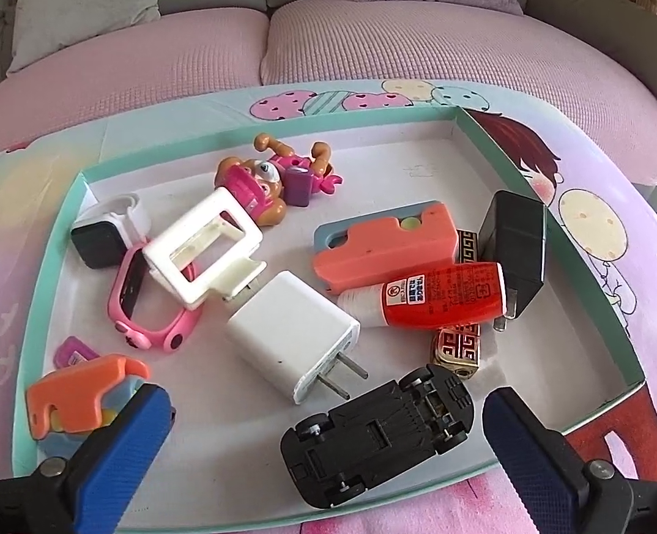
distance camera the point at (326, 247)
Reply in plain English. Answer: Along the camera's viewing axis, the point at (326, 247) is 18.6cm out.
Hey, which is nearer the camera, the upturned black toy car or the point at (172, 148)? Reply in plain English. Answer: Between the upturned black toy car and the point at (172, 148), the one that comes first in depth is the upturned black toy car.
